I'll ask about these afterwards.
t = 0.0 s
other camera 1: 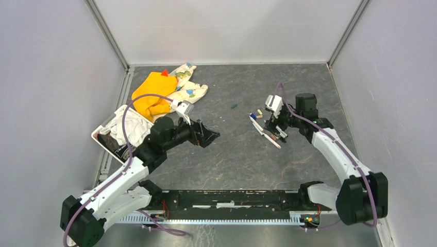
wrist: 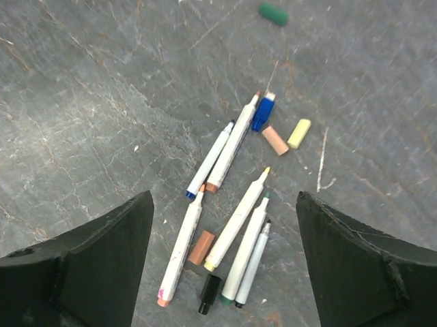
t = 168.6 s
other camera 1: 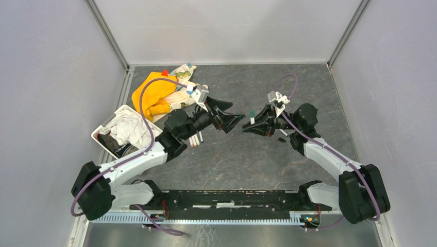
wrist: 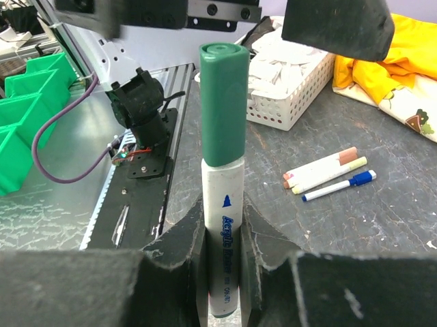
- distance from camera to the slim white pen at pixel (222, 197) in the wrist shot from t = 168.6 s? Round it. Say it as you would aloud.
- nine centimetres
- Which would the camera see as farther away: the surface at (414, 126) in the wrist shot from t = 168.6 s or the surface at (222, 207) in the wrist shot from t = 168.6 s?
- the surface at (414, 126) in the wrist shot from t = 168.6 s
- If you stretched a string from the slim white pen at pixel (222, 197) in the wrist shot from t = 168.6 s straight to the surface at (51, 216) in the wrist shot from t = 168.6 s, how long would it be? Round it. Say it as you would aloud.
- fifty-three centimetres
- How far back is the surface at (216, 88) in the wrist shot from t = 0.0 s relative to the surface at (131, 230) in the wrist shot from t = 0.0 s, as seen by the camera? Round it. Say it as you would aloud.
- eighteen centimetres
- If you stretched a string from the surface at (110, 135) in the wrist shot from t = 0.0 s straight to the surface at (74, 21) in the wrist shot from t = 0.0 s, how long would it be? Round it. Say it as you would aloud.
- eleven centimetres
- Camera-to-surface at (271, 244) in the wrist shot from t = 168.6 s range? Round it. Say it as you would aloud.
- eight centimetres
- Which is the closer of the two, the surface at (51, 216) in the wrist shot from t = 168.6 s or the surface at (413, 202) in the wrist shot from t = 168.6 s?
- the surface at (413, 202) in the wrist shot from t = 168.6 s
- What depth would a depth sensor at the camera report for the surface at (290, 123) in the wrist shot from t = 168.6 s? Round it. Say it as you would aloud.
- fifty-two centimetres
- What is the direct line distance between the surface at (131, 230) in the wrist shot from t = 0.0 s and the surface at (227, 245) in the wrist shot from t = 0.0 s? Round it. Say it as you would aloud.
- seventeen centimetres
